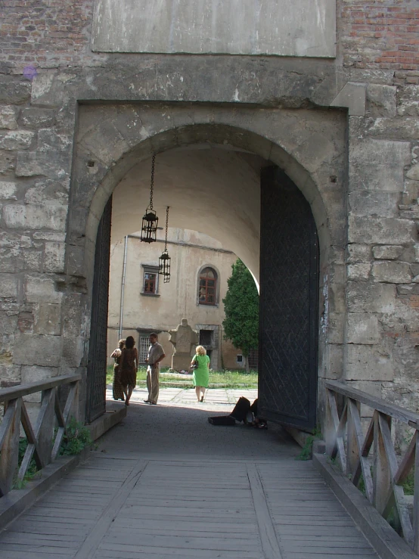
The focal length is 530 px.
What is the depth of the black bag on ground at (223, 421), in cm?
671.9
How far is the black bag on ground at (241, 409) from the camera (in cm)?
681.2
